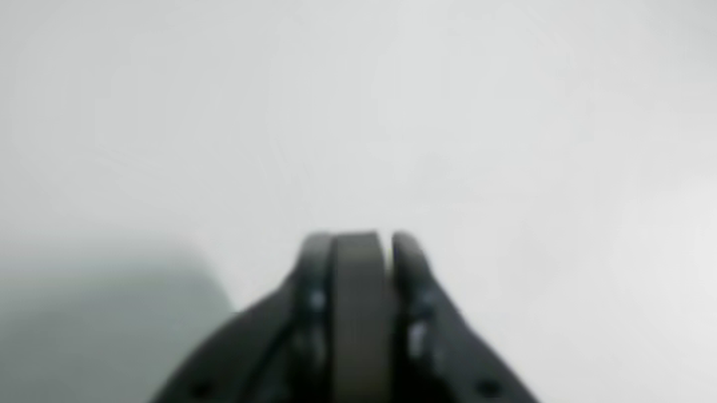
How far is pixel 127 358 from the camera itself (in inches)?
6.45

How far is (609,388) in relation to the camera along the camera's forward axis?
0.160m

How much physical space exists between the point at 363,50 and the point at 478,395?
0.358ft

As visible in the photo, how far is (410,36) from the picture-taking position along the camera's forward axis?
0.576ft

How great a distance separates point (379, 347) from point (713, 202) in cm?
10.7

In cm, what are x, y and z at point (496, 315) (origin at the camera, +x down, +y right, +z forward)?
(2.6, 3.1, 16.4)

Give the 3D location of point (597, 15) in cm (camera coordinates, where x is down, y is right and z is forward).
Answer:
(-4.2, 5.5, 17.3)

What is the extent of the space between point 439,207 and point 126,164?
0.243 ft

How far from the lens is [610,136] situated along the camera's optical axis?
16.9 cm

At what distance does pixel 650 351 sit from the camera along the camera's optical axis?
16.1 centimetres

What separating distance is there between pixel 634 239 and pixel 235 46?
0.338 ft

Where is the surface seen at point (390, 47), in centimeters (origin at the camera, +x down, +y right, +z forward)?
(-3.5, 0.7, 17.5)

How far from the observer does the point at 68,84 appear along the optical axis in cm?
17.4

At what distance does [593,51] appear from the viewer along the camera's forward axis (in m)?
0.172

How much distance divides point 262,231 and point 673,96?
0.099m

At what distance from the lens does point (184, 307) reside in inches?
6.55

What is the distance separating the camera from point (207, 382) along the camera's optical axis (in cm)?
8.7

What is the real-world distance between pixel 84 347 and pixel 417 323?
101 mm
